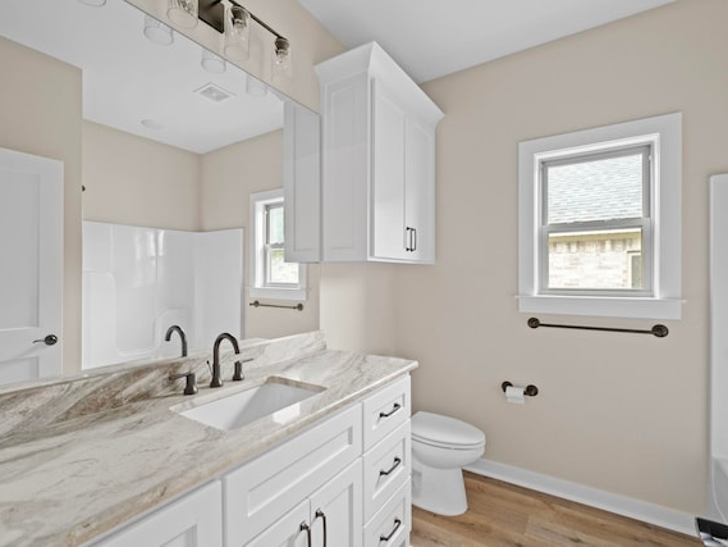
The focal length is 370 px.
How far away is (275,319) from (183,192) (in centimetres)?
70

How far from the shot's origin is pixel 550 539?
180 centimetres

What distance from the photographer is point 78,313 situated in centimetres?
101

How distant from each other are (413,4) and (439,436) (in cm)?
226

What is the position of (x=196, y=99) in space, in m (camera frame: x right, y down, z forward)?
(-0.63, -0.65, 1.35)

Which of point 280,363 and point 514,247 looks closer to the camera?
point 280,363

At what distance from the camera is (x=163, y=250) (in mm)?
1242

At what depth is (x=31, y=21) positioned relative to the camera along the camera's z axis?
2.99 feet

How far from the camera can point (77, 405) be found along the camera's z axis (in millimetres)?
1030

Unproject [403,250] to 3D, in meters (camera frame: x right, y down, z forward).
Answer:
(0.22, -0.13, 2.10)

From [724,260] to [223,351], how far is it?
7.50ft

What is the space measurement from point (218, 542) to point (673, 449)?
2.18 metres

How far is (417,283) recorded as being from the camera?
2.62 metres

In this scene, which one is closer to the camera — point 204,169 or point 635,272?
point 204,169

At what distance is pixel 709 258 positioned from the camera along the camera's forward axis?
1795mm

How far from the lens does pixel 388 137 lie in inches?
76.1

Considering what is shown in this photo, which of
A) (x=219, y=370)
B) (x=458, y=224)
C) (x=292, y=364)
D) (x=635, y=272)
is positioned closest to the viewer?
(x=219, y=370)

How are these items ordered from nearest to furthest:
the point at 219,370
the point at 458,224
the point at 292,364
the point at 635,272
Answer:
1. the point at 219,370
2. the point at 292,364
3. the point at 635,272
4. the point at 458,224

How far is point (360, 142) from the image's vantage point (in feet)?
5.94

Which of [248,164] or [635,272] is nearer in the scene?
[248,164]

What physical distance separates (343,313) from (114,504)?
156cm

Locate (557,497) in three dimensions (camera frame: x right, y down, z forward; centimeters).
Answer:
(110, 128, 213)

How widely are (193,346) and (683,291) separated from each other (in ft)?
7.46
